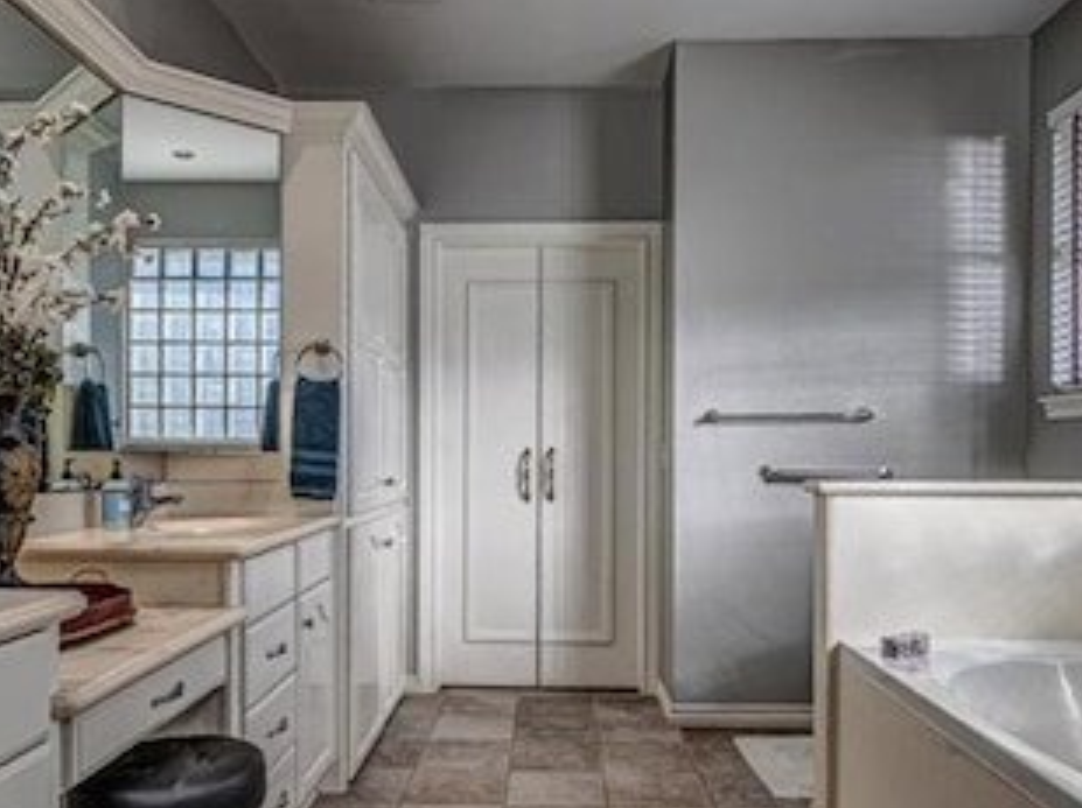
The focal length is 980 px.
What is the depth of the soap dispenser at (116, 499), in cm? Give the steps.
Edges: (116, 456), (116, 530)
True span ≈ 19.3 cm
Apparent span = 530 - 456 = 74 px
Depth = focal length × true span / apparent span = 980 × 19.3 / 74 = 255.6 cm
